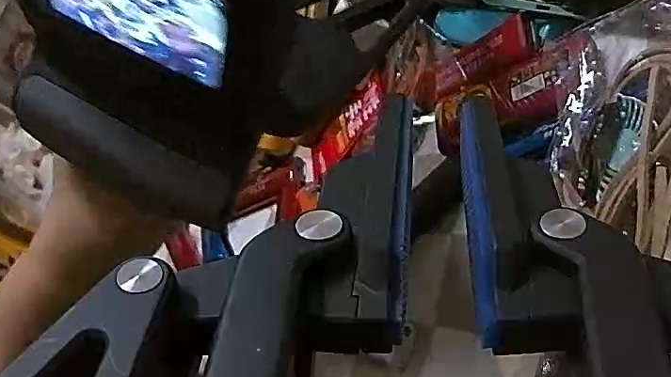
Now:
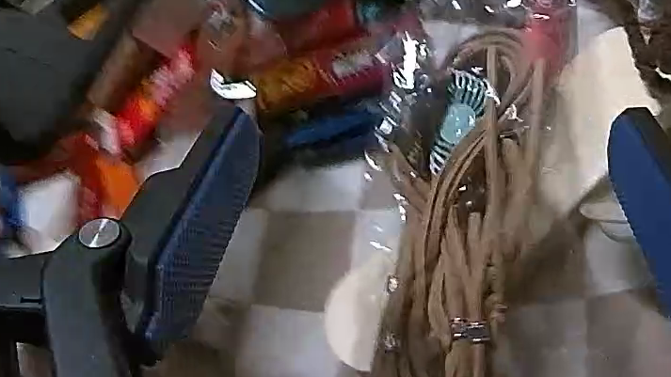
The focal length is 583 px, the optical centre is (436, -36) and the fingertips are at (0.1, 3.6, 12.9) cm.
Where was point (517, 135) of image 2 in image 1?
[669, 163]
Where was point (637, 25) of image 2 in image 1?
out of view
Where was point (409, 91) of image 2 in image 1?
[580, 114]
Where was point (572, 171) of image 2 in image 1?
out of view
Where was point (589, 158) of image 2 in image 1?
out of view
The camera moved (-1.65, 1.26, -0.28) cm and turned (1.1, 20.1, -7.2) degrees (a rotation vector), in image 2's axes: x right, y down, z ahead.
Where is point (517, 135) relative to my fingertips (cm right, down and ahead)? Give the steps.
Same point in image 1: (669, 163)
Lens distortion: too large to triangulate
Depth ≈ 15.4 cm
Right of the camera ≈ 2.2 cm
Down from the camera ≈ 4.7 cm
From the fingertips = (right, down, depth) - fingertips = (2.2, 4.7, 15.4) - (0.1, 3.6, 12.9) = (2.1, 1.1, 2.5) cm
Is that point where the fingertips would close? no
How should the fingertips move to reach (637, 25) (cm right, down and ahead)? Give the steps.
Same point in image 1: out of view, so can't triangulate
Depth ≈ 16.1 cm
Right of the camera ≈ 5.8 cm
Down from the camera ≈ 1.8 cm
From the fingertips = (right, down, depth) - fingertips = (5.8, 1.8, 16.1) - (0.1, 3.6, 12.9) = (5.7, -1.8, 3.2) cm
Is that point where the fingertips would close? no
